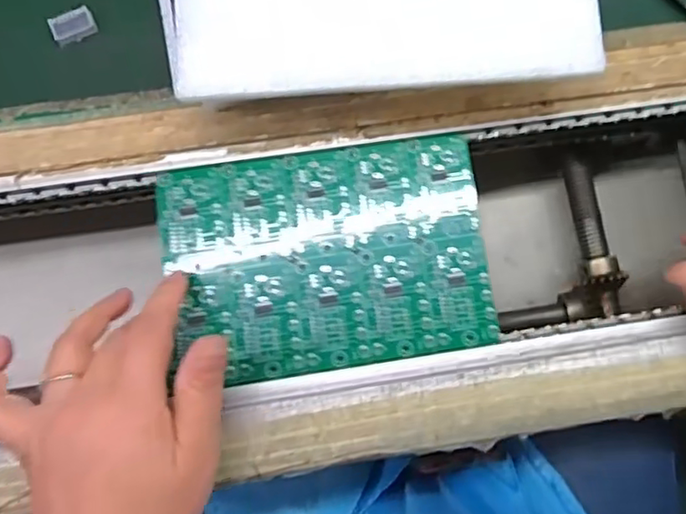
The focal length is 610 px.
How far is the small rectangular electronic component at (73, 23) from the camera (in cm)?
36.0
